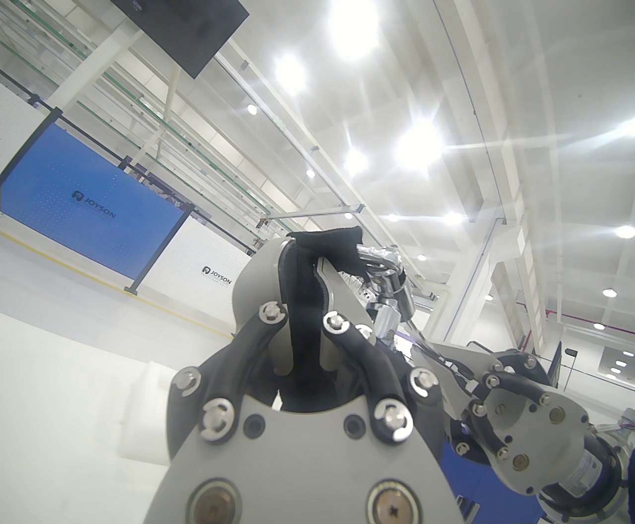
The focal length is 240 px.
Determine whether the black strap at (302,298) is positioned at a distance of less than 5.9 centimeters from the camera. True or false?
False.

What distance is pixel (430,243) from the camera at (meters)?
5.594 meters, roughly.

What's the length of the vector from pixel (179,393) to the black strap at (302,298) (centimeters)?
Just about 6.9 centimeters.

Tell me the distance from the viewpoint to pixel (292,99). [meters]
About 4.165 meters.

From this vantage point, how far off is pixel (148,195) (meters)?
Maybe 2.503 meters.

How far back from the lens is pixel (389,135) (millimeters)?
Around 4020 millimeters.

